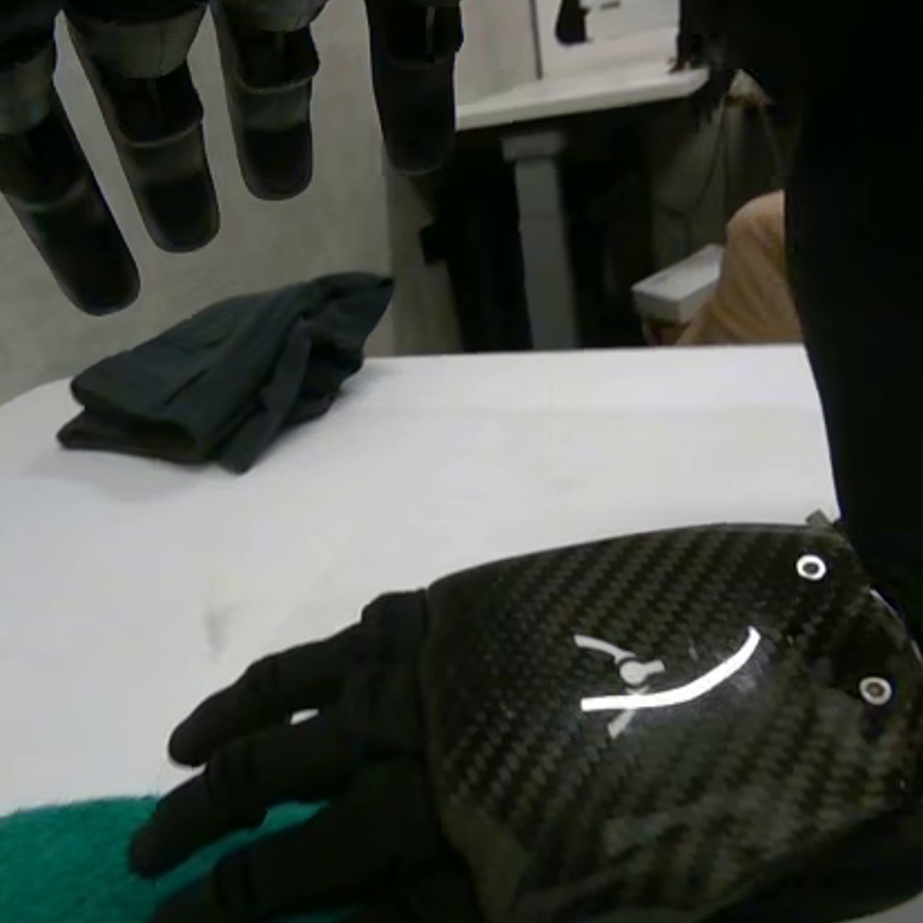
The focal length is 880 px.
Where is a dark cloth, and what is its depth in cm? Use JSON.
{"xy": [250, 368], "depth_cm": 64.1}
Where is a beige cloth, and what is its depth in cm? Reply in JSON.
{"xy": [750, 308], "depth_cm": 131.6}
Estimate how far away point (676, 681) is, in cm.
14.1
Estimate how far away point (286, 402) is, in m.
0.638
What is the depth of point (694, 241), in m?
2.438
